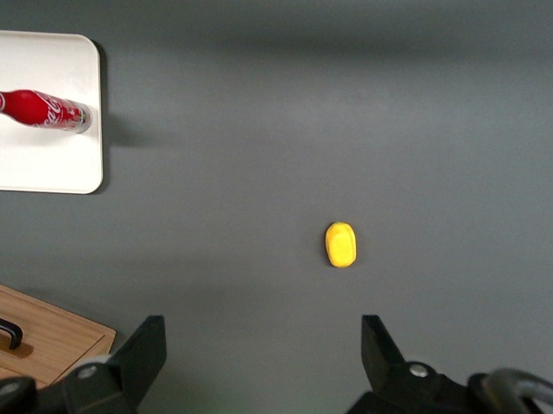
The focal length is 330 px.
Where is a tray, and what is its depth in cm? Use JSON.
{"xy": [58, 65], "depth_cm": 55.9}
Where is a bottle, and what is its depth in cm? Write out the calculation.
Position in the image: (33, 108)
Edge pixels: (40, 127), (49, 94)
Size in the image = √((49 - 40)² + (127 - 94)²) = 34 px
Physical size ≈ 4.9 cm
Distance = focal length × physical size / size in the image = 330 × 4.9 / 34 = 47.6 cm
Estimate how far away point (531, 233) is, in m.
0.603
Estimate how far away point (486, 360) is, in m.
0.638
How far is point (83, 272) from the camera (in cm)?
61.0
